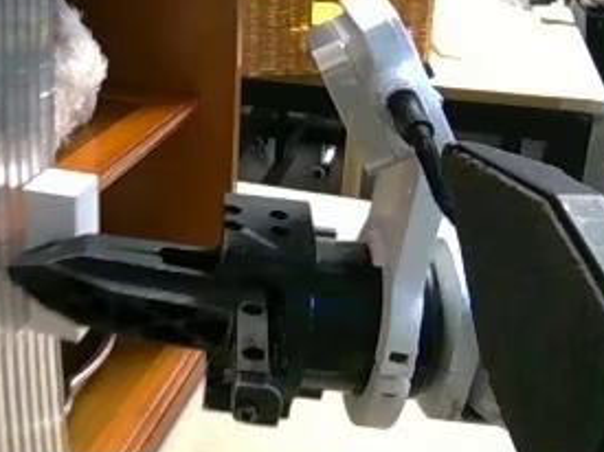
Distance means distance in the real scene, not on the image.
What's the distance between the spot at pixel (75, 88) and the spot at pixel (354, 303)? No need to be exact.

Around 125 millimetres, point to point.

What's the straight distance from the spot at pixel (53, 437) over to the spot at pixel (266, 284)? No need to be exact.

Somewhere around 114 millimetres.

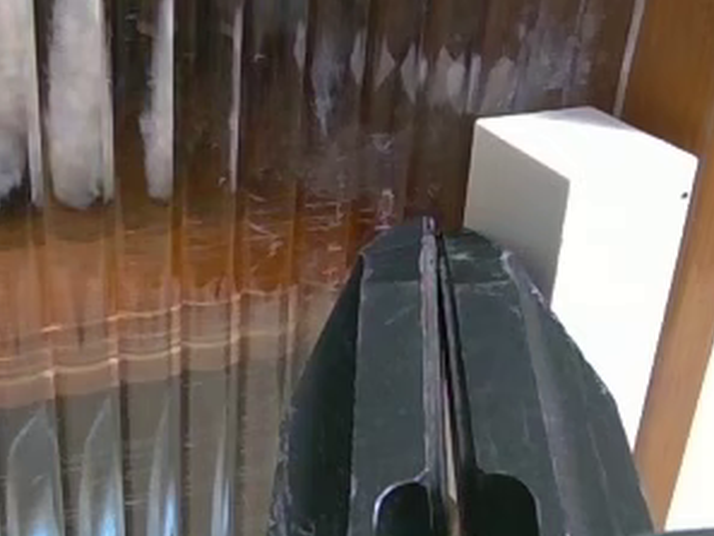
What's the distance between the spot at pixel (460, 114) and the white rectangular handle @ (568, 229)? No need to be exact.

Around 20 millimetres, point to point.

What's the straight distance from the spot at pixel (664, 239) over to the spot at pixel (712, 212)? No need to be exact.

Somewhere around 7 millimetres.

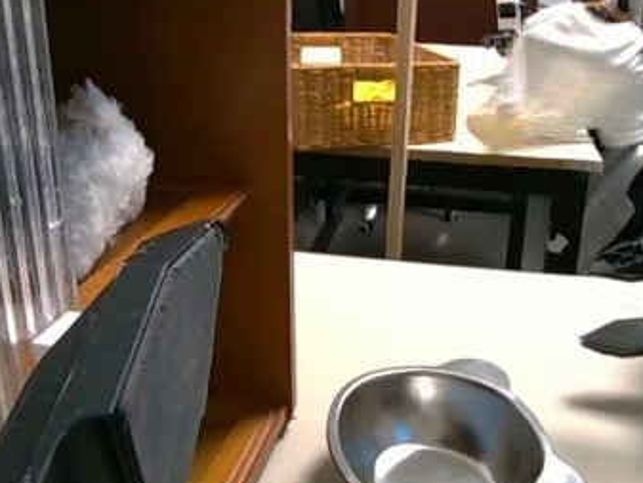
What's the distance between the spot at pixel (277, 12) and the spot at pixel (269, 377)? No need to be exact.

Around 233 millimetres, point to point.

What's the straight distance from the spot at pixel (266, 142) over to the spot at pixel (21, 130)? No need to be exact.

Somewhere around 223 millimetres.

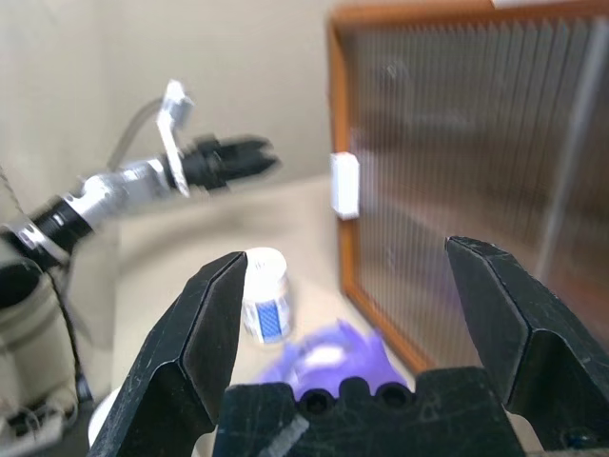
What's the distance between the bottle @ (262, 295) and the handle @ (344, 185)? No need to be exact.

Around 132 millimetres, point to point.

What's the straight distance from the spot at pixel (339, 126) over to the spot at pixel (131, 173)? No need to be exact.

Somewhere around 254 millimetres.

